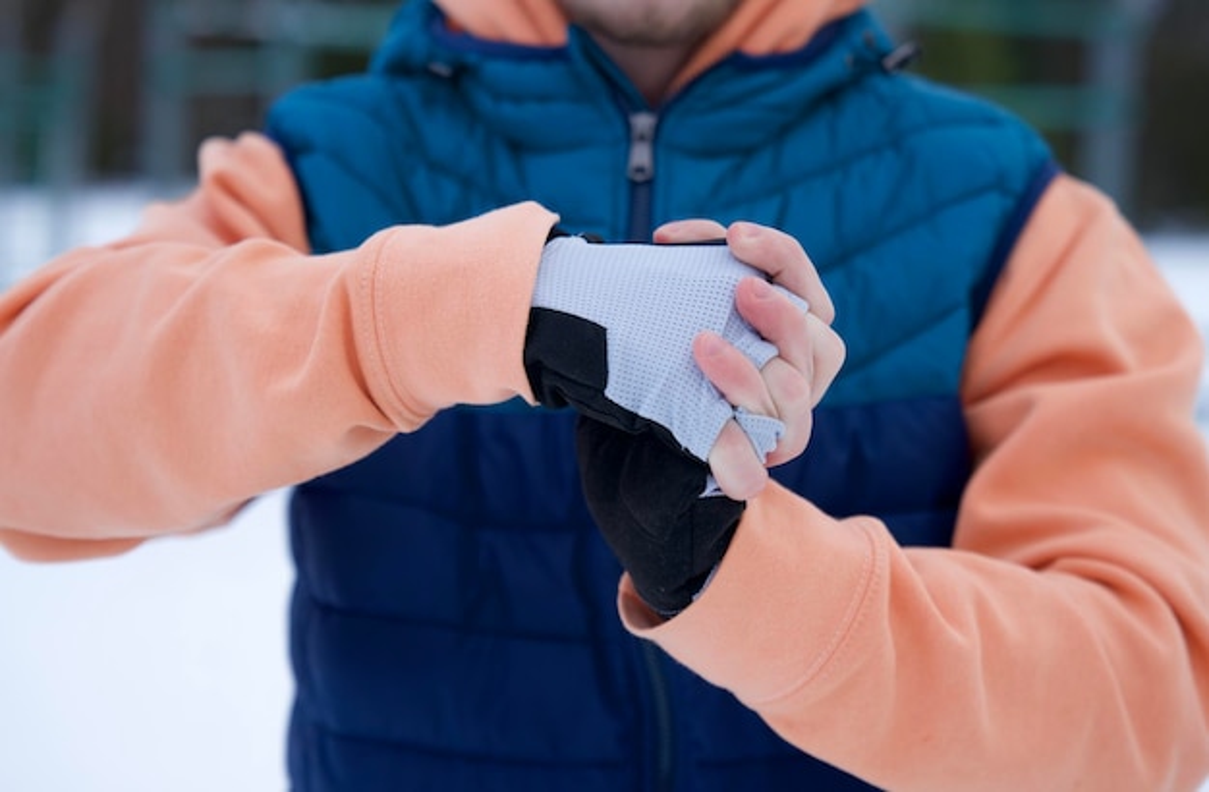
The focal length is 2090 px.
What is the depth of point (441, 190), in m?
1.364
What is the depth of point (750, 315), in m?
1.008
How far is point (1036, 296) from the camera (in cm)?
133.5
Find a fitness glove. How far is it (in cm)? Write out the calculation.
Position in the image: (642, 339)
Edges: (537, 279), (783, 425)
Apparent size = √((783 − 537)² + (425 − 279)²) = 286 px
True size ≈ 14.0 cm
Depth = focal length × true size / apparent size = 2090 × 14.0 / 286 = 102.3 cm
